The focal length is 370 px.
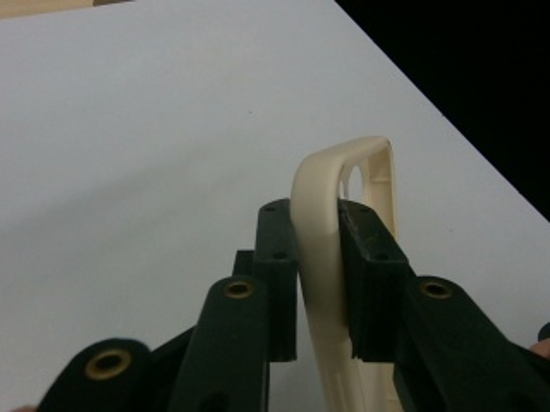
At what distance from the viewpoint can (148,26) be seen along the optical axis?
32.4 cm

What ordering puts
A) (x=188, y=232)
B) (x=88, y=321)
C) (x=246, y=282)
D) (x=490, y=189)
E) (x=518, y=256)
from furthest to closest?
(x=490, y=189)
(x=518, y=256)
(x=188, y=232)
(x=88, y=321)
(x=246, y=282)

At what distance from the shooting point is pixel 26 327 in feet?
0.631

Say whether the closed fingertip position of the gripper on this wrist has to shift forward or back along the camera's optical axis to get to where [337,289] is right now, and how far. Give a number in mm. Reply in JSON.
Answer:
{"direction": "back", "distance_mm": 23}

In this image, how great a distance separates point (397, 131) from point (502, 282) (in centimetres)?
17.7

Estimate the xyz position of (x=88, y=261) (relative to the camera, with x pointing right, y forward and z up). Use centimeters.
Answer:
(-10.8, 21.8, -3.2)

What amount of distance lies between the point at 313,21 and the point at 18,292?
0.385 metres

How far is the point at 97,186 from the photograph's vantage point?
0.241 meters

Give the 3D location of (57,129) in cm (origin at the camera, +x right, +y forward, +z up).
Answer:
(-14.4, 24.9, 5.1)

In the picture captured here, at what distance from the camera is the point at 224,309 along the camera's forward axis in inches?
2.53

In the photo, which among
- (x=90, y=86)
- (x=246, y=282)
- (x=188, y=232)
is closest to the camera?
(x=246, y=282)

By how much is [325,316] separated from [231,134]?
0.233 meters

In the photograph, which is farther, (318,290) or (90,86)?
(90,86)

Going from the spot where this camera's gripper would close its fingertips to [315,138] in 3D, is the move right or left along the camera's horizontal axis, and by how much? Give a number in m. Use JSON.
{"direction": "right", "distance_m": 0.025}

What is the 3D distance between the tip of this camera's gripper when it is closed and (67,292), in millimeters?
162

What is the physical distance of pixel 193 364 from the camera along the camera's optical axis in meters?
0.053

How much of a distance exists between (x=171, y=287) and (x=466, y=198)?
30.6cm

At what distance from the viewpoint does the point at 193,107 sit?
0.989 feet

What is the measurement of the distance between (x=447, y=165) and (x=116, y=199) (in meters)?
0.326

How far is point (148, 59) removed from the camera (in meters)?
0.307

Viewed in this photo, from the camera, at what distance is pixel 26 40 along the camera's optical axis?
27.2 cm

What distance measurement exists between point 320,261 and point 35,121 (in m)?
0.239

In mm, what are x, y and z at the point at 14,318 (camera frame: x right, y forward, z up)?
(-133, 192, -58)

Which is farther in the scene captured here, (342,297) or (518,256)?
(518,256)

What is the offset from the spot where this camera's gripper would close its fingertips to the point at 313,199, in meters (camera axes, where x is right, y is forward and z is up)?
(-0.003, -0.023, 0.009)

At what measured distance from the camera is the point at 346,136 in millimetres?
353

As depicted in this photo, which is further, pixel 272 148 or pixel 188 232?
pixel 272 148
